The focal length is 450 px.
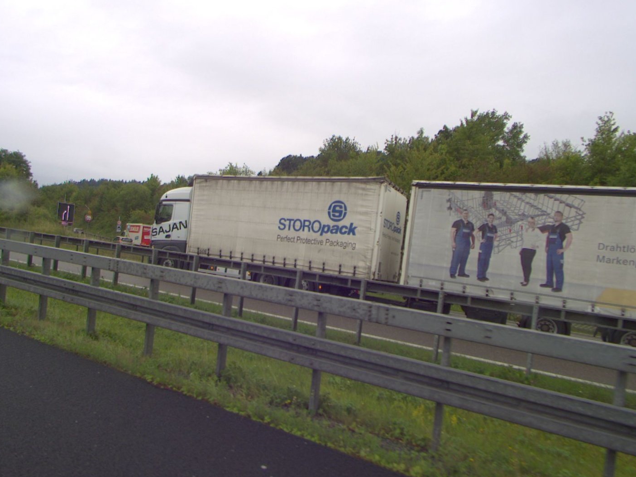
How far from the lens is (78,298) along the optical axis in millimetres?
6226

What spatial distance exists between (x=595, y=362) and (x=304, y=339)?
16.5 ft

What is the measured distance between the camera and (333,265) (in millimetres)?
14523

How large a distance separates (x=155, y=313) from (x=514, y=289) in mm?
9805

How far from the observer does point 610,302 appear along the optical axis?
11290 mm

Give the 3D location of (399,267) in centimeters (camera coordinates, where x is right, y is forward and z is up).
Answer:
(252, 1417, -87)

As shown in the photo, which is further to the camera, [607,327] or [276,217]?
[276,217]

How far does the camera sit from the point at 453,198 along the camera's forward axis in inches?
517

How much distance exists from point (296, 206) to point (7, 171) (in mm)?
47077

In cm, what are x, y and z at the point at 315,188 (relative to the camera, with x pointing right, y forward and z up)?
(-12, 1509, 160)

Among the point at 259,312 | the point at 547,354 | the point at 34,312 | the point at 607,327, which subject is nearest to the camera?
the point at 547,354

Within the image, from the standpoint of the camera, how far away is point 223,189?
661 inches

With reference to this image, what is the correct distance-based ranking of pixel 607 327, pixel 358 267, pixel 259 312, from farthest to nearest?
1. pixel 358 267
2. pixel 259 312
3. pixel 607 327

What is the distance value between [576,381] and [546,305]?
1278 millimetres

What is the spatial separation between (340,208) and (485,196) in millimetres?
4311

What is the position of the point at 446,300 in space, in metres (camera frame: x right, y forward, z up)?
(2.10, 7.52, -0.99)

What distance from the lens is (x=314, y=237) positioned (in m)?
14.9

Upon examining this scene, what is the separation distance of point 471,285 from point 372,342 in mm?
5552

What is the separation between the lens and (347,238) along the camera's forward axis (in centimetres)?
1442

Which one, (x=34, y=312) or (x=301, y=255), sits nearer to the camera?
(x=34, y=312)

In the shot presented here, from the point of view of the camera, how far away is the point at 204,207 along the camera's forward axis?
17182 millimetres

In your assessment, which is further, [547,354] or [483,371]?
[483,371]

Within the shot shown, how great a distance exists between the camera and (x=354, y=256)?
14.2 m
